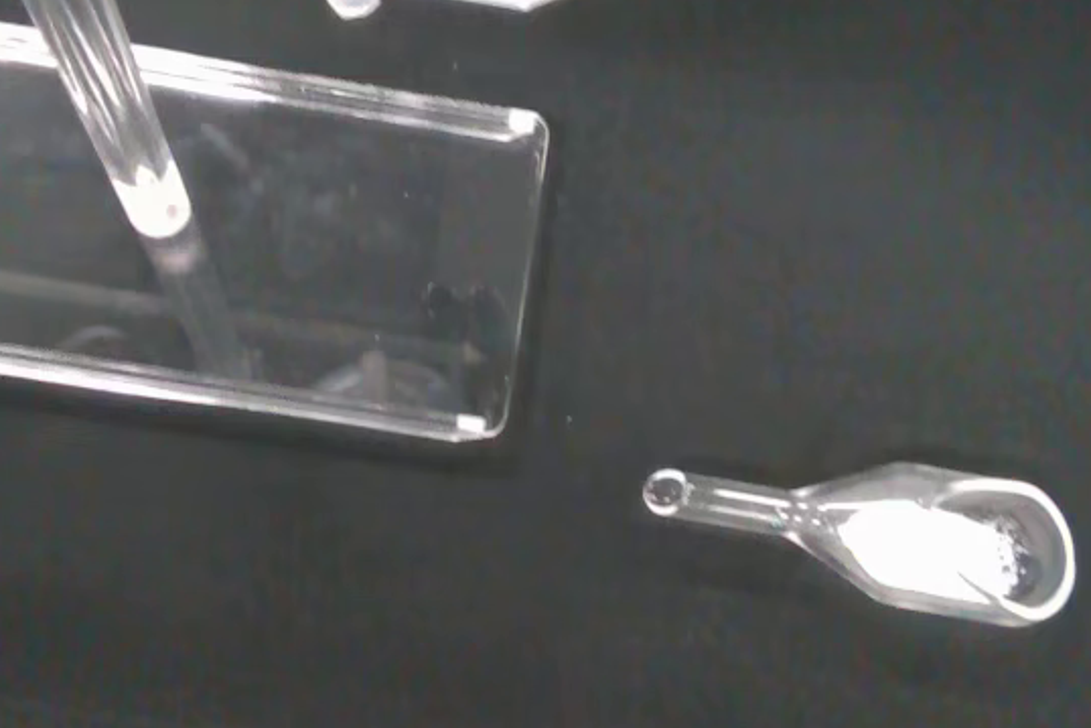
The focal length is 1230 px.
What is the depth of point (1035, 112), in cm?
37.1
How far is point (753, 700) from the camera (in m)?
0.308
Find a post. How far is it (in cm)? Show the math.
Location: (98, 78)
Edges: (103, 165), (165, 135)
Size in pixels = √((165 - 103)² + (165 - 135)²) = 69 px
True size ≈ 1.6 cm
Depth = focal length · true size / size in pixels = 1230 · 1.6 / 69 = 28.5 cm
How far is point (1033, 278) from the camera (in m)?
0.352
